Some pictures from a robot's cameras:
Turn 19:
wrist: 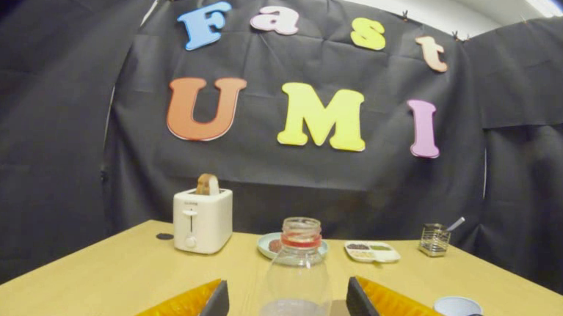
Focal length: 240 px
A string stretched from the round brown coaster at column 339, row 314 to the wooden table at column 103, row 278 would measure 45.3 cm.
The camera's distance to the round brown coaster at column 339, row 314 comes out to 29.5 cm.
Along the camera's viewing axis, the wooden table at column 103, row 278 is 31.6 cm out.
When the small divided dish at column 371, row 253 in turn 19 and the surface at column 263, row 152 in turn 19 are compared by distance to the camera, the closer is the small divided dish at column 371, row 253 in turn 19.
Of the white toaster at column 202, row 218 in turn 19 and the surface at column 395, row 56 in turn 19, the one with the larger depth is the surface at column 395, row 56 in turn 19.
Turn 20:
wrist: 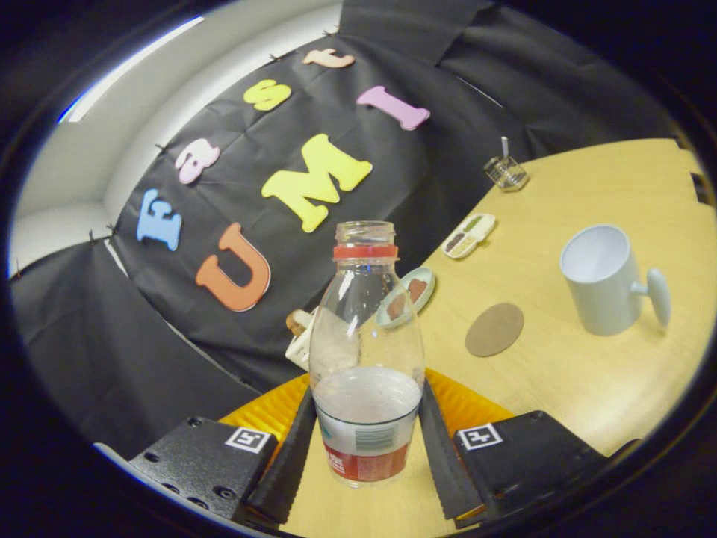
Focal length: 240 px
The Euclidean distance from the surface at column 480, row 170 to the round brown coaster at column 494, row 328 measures 77.8 cm.
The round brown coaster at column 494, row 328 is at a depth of 31.6 cm.
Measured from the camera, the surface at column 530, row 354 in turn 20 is 22.4 cm away.
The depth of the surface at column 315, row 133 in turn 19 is 92.3 cm.
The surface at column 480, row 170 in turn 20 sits 80.0 cm from the camera.
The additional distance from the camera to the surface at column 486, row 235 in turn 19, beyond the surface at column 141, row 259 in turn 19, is 38.3 cm.
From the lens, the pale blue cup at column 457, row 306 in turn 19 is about 17.8 cm away.
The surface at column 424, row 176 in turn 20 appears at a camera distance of 80.7 cm.
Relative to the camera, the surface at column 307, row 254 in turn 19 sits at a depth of 15.9 cm.
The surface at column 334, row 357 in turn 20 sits 9.8 cm from the camera.
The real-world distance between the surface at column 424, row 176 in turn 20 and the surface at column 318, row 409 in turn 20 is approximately 88.4 cm.
